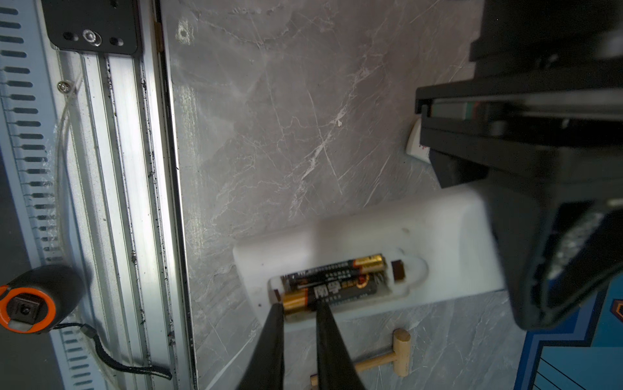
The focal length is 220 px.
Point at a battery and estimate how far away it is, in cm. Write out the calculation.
Location: (368, 264)
Opposite edges: (283, 284), (385, 261)
Apparent size = sqrt((385 - 283)^2 + (284 - 261)^2) = 105 px
Physical size ≈ 4.7 cm
Distance from the camera = focal length * physical size / apparent size = 220 * 4.7 / 105 = 9.8 cm
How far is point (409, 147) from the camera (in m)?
0.310
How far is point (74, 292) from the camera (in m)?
0.227
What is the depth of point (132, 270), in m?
0.257
